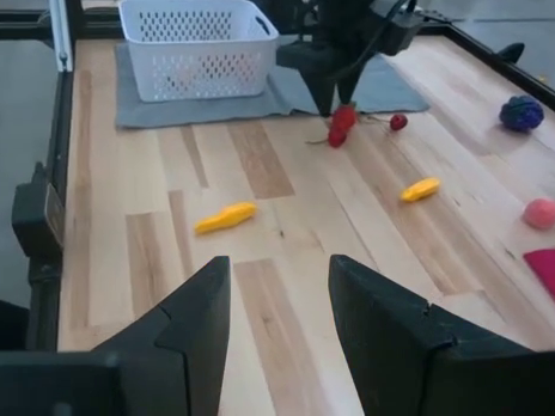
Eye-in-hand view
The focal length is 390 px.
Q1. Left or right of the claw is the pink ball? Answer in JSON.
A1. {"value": "right"}

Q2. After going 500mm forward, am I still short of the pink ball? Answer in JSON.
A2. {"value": false}

